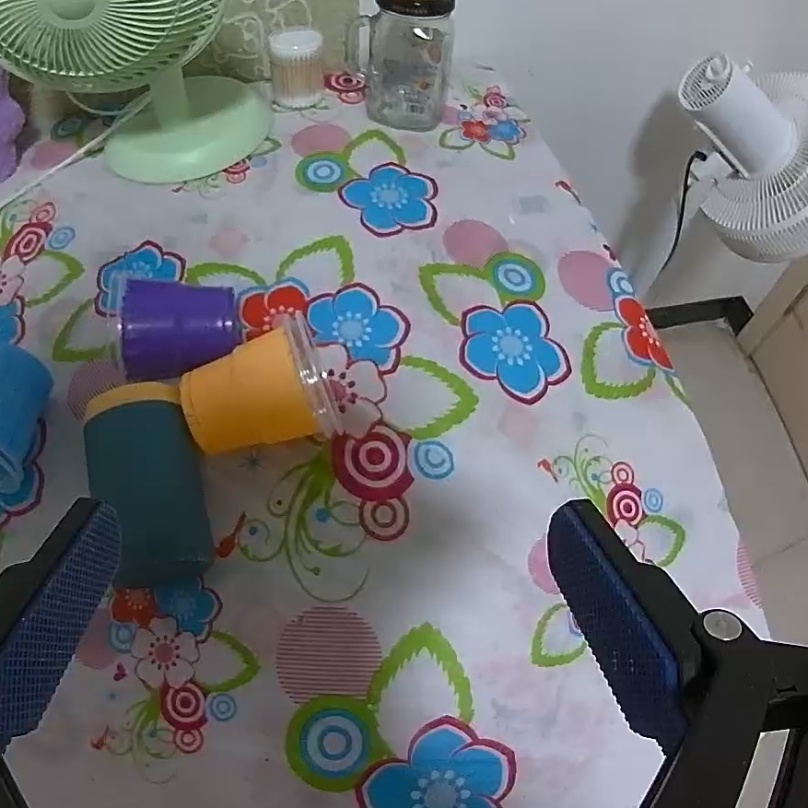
Operator: Which side of the white fan is the inner side, facing the purple cup near [176, 328], in the image, left or right?
A) right
B) left
Robot: B)
Operator: A horizontal scan of the image sees the orange cup near [263, 394] before the white fan. At which edge, right or left, does the scan finish?
A) right
B) left
Robot: A)
Operator: Raising the minimum range of a depth filter until one of the orange cup near [263, 394] or the white fan is dropped, which goes first?
A) the white fan
B) the orange cup
Robot: B)
Operator: The purple cup near [176, 328] would fall on which page of a book spread, right or left, if the image is printed mirrored?
A) right
B) left
Robot: A)
